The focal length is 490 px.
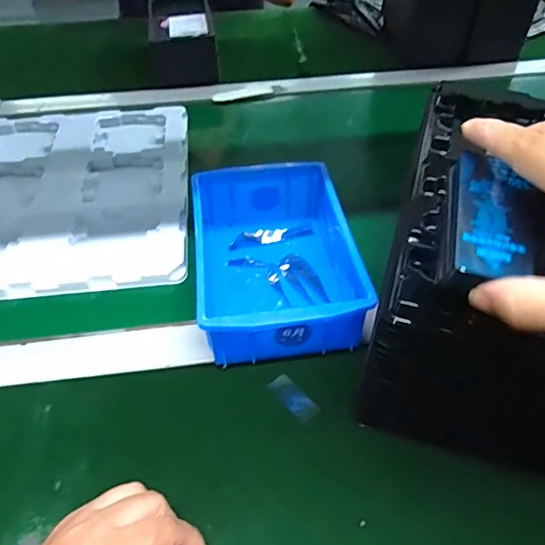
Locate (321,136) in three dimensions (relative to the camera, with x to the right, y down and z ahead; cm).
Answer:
(6.7, -18.5, 67.1)

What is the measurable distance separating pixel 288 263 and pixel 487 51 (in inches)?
21.65

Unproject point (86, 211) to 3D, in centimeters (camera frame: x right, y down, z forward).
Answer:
(-20.3, -6.6, 53.7)

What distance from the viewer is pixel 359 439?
1.150 ft

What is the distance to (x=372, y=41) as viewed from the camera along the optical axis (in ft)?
2.721

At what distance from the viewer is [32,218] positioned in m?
0.525

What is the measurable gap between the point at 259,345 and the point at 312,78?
1.688 feet

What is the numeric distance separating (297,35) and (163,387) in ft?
2.320

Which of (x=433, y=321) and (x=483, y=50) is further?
(x=483, y=50)

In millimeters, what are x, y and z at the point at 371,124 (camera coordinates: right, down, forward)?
(133, -199, 665)

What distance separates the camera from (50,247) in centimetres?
49.4

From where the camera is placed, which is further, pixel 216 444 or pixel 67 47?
pixel 67 47

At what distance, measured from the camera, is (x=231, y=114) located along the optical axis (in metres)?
0.697

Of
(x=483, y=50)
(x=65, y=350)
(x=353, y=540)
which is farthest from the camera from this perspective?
(x=483, y=50)

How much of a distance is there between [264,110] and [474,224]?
0.523m

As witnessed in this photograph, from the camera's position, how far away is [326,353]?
398 mm

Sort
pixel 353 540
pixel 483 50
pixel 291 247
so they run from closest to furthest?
pixel 353 540
pixel 291 247
pixel 483 50

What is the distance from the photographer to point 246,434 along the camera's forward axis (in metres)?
0.360

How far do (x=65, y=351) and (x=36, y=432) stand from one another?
8.2 centimetres

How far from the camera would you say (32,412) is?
14.74 inches

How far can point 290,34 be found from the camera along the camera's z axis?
2.858 feet

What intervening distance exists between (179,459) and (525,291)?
10.09 inches

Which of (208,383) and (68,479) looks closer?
(68,479)
